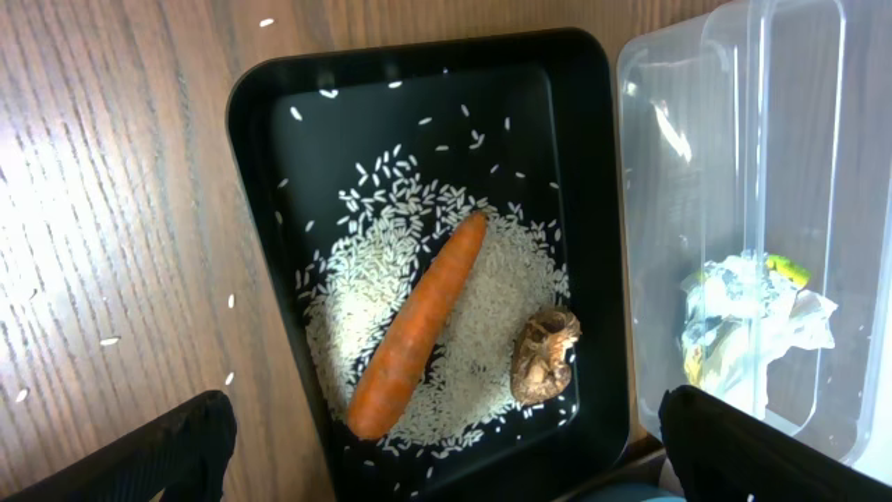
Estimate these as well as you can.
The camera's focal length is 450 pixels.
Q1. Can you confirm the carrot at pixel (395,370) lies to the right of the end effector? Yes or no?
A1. No

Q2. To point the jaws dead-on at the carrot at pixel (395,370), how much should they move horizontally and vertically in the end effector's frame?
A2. Left by 2.7 cm and down by 8.6 cm

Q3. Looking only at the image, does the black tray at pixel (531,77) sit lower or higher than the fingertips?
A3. Higher

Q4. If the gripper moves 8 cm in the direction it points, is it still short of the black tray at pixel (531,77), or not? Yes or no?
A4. Yes

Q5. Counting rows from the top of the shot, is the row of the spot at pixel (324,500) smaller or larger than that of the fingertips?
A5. Larger

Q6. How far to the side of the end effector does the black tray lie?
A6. Right by 4.7 cm

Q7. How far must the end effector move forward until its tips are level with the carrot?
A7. 11.2 cm

